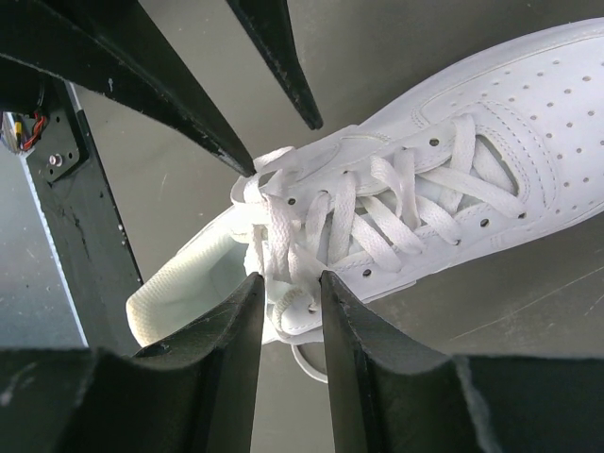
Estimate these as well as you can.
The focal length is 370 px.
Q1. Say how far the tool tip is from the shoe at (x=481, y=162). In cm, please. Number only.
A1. 9.0

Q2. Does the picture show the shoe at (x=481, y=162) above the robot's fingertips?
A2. yes

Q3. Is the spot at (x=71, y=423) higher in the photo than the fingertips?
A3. no

